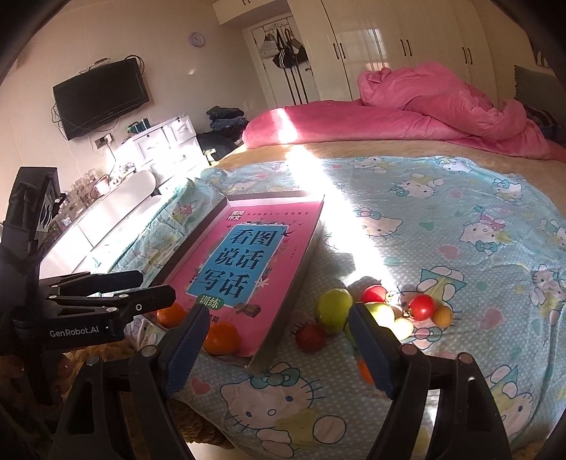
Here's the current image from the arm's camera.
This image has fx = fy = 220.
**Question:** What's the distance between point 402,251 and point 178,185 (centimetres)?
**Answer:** Estimated: 70.2 cm.

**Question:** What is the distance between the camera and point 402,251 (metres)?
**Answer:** The depth is 0.267 m.

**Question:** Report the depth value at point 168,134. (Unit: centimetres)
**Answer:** Around 126.7 cm.

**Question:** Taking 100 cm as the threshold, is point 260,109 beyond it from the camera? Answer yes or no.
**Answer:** Yes

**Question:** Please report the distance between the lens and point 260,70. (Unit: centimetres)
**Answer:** Somewhere near 256.0 cm.

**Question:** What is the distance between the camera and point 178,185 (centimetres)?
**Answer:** Estimated at 67.8 cm.

